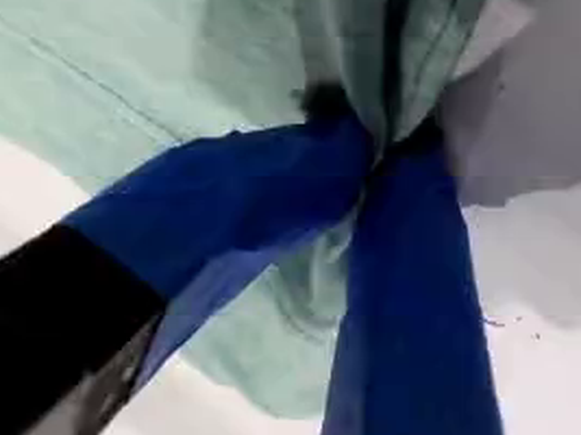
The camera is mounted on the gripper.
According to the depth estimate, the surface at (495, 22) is 4.7 in from the camera.
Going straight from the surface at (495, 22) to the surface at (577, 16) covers 0.4 in.
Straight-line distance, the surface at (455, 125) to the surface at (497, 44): 0.5 in.
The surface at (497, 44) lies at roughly 4.8 in from the camera.
